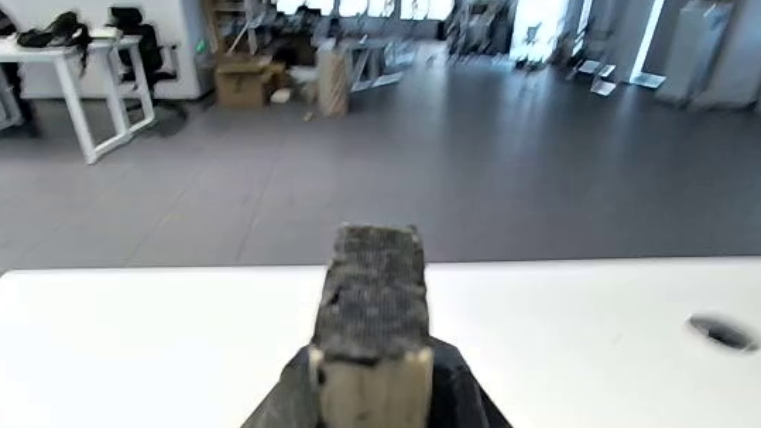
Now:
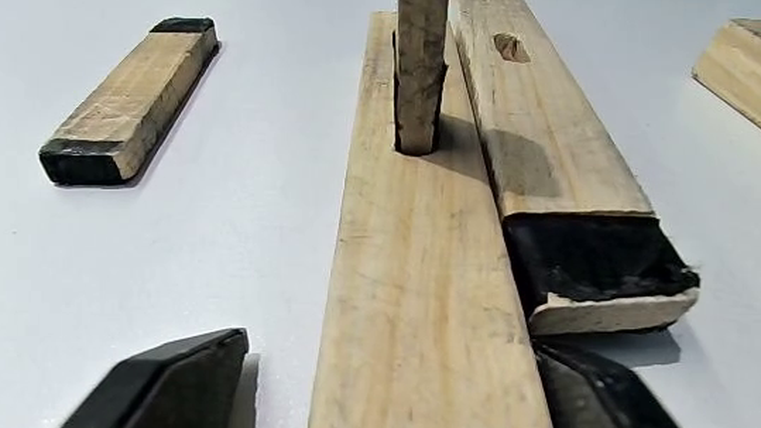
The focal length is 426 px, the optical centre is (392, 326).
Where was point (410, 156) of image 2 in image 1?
out of view
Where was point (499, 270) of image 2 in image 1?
out of view
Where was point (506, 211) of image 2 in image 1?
out of view
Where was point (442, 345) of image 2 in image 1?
out of view
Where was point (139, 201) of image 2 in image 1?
out of view
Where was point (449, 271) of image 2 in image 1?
out of view
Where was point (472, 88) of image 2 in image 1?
out of view
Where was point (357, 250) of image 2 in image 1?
out of view
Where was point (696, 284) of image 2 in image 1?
out of view
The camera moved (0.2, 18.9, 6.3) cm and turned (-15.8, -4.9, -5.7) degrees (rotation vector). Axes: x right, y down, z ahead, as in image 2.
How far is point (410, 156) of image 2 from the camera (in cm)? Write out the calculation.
Same point in image 1: out of view, so can't triangulate
Estimated depth ~ 11.4 cm
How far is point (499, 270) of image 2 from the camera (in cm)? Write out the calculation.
Same point in image 1: out of view, so can't triangulate
Estimated depth ~ 8.9 cm
